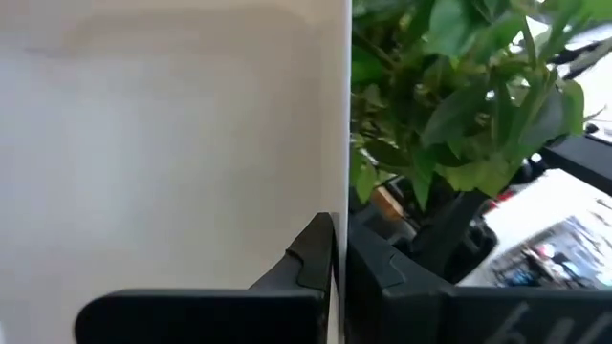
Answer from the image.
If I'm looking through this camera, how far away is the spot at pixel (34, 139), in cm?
16.6

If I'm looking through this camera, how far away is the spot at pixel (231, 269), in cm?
17.1

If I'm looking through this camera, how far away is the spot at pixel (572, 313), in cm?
3.5

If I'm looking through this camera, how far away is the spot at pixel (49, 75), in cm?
16.3

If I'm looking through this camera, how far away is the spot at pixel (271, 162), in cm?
16.5

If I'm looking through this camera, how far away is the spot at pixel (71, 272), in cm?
17.3

